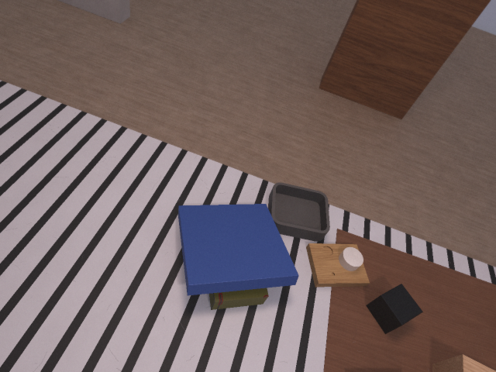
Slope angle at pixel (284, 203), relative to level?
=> Roughly 0°
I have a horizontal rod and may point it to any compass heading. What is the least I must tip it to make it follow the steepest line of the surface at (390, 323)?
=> Roughly 90°
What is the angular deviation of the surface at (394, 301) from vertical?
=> Roughly 90°
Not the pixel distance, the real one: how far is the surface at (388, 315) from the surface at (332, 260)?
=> Roughly 0.121 metres
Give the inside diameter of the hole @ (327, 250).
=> Roughly 0.020 metres
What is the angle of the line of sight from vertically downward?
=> Roughly 41°
